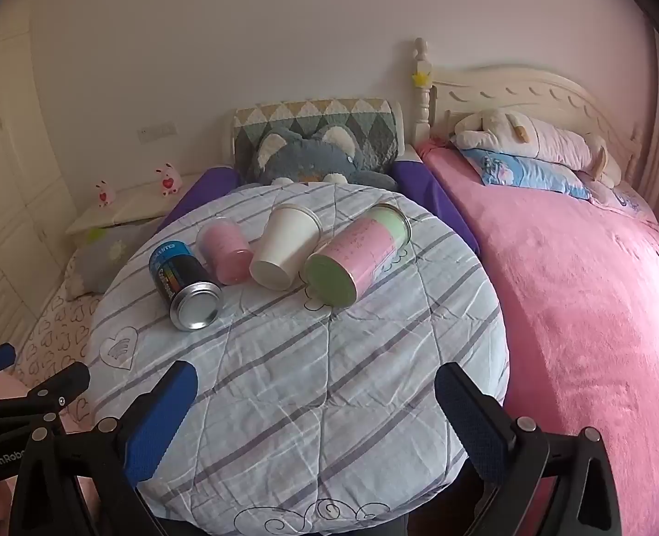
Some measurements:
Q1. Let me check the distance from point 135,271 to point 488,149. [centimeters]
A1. 119.5

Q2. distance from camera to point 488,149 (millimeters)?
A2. 938

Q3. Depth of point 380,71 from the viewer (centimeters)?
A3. 102.7

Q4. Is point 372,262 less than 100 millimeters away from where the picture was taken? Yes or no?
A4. no

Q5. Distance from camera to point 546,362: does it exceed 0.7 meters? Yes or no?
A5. no

